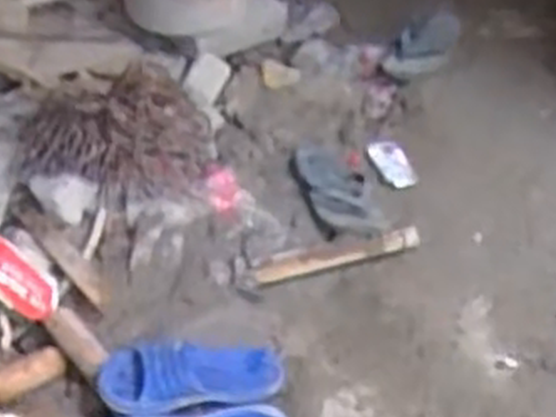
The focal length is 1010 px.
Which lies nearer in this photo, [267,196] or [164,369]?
[164,369]

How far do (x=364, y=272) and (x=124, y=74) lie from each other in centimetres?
58.3

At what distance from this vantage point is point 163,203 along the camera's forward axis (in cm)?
174.0

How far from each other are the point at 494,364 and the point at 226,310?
42.9 cm

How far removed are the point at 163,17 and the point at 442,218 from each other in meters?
0.660

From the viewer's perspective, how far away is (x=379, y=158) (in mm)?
1827

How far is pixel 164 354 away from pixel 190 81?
2.086 ft

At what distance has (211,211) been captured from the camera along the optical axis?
68.97 inches

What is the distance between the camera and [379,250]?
1677mm

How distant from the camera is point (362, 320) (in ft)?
5.323

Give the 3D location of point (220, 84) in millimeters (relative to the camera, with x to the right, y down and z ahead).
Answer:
(-108, -230, 1875)

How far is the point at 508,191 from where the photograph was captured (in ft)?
5.709

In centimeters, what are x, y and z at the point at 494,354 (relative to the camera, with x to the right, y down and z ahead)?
(34.0, 22.9, 159.4)

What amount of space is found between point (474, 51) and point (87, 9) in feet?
2.556

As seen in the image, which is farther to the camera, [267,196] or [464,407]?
[267,196]

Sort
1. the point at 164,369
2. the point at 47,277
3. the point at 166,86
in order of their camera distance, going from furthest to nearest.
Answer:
the point at 166,86 > the point at 47,277 > the point at 164,369

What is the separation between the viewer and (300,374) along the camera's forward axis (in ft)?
5.101

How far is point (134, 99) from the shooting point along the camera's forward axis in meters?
1.742

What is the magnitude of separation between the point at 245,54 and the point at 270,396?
761 millimetres

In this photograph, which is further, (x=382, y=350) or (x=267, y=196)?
(x=267, y=196)

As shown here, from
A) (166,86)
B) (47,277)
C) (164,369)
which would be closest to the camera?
(164,369)

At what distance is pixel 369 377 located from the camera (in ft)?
5.111

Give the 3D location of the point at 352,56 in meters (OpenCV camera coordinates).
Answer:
(0.145, -0.299, 1.999)
